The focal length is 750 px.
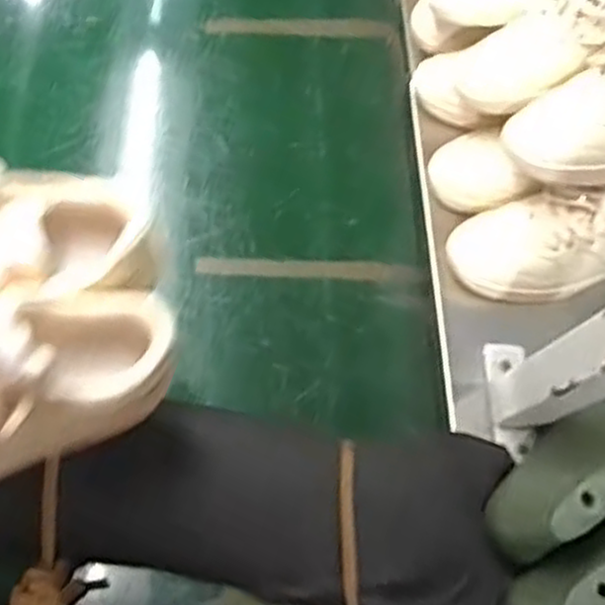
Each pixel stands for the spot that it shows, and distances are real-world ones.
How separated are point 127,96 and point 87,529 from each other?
48.8cm

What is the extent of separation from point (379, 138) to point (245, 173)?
6.54 inches

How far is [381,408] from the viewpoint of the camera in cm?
77.0

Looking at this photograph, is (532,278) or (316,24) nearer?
(532,278)

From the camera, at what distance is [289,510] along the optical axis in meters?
0.650

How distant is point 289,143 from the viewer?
0.878m

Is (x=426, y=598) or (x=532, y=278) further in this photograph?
(x=532, y=278)

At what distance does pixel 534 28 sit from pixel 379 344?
13.92 inches

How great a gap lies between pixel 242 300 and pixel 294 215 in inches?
4.56

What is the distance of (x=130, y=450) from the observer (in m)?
0.629

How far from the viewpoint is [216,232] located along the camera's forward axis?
2.703 ft

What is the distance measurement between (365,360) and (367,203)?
180 mm

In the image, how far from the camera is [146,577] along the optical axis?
0.694 meters

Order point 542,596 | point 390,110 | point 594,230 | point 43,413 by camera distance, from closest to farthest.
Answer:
point 43,413 → point 542,596 → point 594,230 → point 390,110

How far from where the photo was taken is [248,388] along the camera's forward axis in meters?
0.776

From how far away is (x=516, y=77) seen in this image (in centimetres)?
75.7

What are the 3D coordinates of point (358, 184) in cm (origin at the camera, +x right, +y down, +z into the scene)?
(6.3, -13.8, 86.2)

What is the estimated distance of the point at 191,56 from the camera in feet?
2.950

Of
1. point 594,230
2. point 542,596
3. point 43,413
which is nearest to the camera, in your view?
point 43,413

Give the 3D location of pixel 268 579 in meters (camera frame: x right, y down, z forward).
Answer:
(-0.031, 0.213, 0.647)

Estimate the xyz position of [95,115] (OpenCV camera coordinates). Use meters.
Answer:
(-0.248, -0.224, 0.856)

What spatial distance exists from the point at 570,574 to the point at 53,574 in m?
0.409
